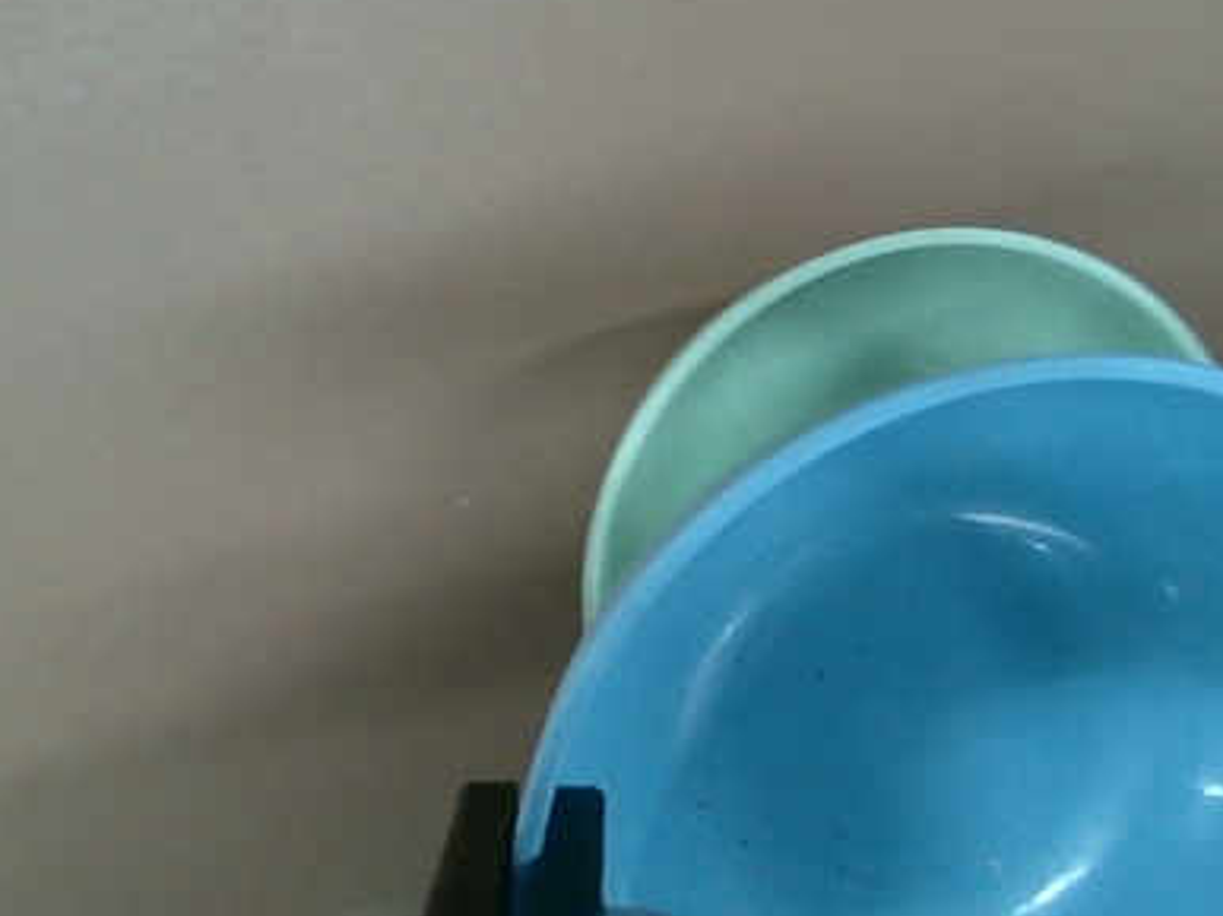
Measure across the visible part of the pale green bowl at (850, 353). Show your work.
Actual span: about 10.6 cm
Edges: (599, 488), (1115, 267)
Span in the image = sqrt((1115 - 599)^2 + (488 - 267)^2) = 561 px
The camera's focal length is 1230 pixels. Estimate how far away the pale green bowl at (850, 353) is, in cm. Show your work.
Distance from the camera = focal length * actual span / span in the image = 1230 * 10.6 / 561 = 23.2 cm
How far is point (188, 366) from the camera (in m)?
0.261
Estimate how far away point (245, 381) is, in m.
0.263
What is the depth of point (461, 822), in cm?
14.9
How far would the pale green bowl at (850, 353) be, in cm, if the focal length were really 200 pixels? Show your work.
Distance from the camera = focal length * actual span / span in the image = 200 * 10.6 / 561 = 3.8 cm
